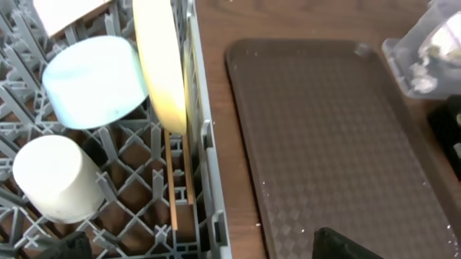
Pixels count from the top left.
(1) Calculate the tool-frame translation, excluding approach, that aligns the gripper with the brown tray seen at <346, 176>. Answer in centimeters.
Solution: To center the brown tray seen at <346, 176> on the tool axis, the gripper moves 21.7 cm to the right and 13.7 cm down.
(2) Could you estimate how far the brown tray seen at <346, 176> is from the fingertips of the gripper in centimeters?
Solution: The straight-line distance between the gripper tips and the brown tray seen at <346, 176> is 36.7 cm.
